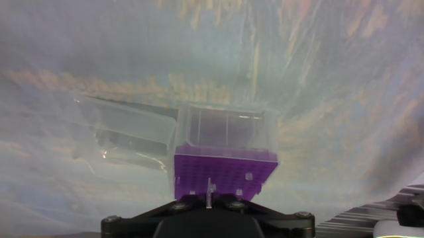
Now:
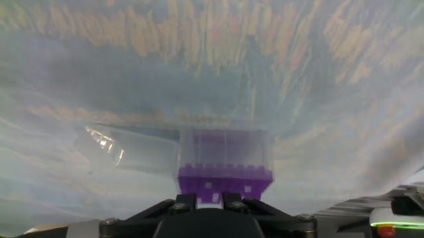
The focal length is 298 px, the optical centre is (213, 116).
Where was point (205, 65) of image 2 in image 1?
[204, 10]
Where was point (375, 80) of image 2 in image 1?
[391, 35]
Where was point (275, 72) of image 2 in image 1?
[282, 21]
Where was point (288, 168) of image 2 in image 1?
[290, 163]
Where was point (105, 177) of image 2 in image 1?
[93, 173]
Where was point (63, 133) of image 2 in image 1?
[46, 108]
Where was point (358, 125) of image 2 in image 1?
[368, 102]
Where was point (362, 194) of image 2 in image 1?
[366, 201]
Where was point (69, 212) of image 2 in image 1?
[54, 221]
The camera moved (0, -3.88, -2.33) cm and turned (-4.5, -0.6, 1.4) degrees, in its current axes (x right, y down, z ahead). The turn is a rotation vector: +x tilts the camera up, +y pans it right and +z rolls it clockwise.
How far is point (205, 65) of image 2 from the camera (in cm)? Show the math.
Same point in image 1: (204, 10)
Lens distortion: small
With the camera's turn undone = (204, 10) rotated by (4.5, 0.6, -1.4) degrees = (204, -17)
Shift in y = -17 - 65 = -82 px
Pixels from centre = -17 - 116 = -133 px
Depth = (focal length × move down - pixels from centre × move ahead) / shift = (298 × (-3.88) - (-133) × (-2.33)) / (-82) = (-1156.24 - 309.89) / (-82) = -1466.13 / (-82) = 17.9 cm
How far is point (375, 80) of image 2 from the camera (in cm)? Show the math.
Same point in image 1: (391, 35)
Lens distortion: small
With the camera's turn undone = (391, 35) rotated by (4.5, 0.6, -1.4) degrees = (398, 4)
Shift in y = 4 - 80 = -76 px
Pixels from centre = 4 - 116 = -112 px
Depth = (focal length × move down - pixels from centre × move ahead) / shift = (298 × (-3.88) - (-112) × (-2.33)) / (-76) = (-1156.24 - 260.96) / (-76) = -1417.2 / (-76) = 18.6 cm
